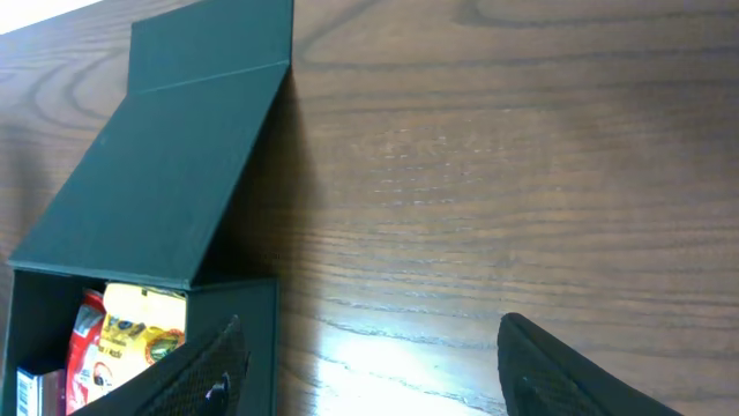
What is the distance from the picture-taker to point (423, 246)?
9.29 inches

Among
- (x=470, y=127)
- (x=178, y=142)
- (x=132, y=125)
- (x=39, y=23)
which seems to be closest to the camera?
(x=470, y=127)

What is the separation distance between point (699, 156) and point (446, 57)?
0.473 ft

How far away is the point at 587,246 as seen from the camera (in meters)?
0.198

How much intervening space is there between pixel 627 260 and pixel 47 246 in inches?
14.96

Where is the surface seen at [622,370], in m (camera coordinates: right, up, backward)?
(0.130, -0.083, -0.187)

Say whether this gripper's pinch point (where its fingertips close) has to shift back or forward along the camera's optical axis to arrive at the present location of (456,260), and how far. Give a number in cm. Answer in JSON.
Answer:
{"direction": "forward", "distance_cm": 13.2}

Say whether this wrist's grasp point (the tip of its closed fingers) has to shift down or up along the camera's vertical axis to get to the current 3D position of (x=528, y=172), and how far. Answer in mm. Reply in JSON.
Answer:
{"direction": "up", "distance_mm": 54}

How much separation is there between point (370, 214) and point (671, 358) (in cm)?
17.7

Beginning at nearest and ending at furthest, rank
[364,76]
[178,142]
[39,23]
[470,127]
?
[470,127] → [364,76] → [178,142] → [39,23]

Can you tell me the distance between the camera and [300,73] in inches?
11.29

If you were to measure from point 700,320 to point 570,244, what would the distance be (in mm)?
64

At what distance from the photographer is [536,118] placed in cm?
21.4

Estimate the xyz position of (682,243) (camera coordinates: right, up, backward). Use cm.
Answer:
(15.5, -1.8, -18.1)

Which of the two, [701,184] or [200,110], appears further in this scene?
[200,110]

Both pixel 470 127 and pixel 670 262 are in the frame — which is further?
pixel 470 127

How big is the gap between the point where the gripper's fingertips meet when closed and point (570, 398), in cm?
4.8

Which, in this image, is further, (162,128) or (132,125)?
(132,125)

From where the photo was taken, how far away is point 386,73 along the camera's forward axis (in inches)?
10.08

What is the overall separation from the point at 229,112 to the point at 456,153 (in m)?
0.173

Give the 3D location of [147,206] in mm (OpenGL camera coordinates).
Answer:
(-152, 0, -259)

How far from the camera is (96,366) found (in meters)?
0.255

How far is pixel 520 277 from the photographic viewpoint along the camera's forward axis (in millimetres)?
211

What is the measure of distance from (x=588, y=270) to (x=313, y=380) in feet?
0.620

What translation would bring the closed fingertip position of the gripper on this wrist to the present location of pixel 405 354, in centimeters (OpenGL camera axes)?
(2.5, -5.8, -14.1)

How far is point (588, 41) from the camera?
20.5 centimetres

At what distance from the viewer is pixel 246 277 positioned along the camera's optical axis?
263 millimetres
